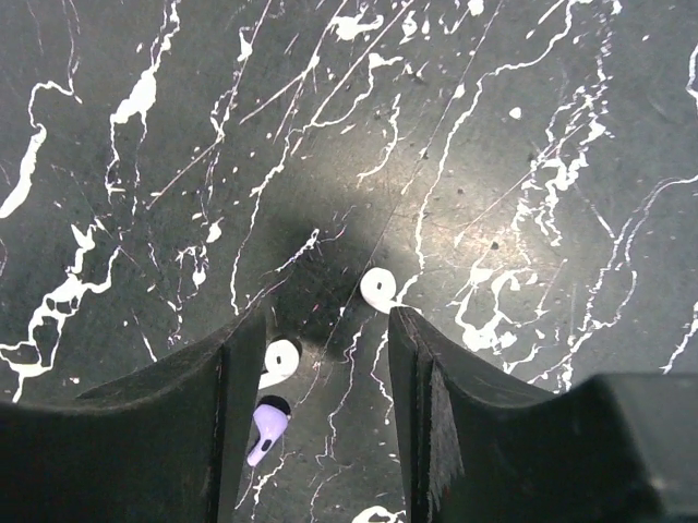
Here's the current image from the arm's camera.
Question: What's the spacing between the jaw tips and the white earbud near 281,359 in metres? Just the number.
Answer: 0.057

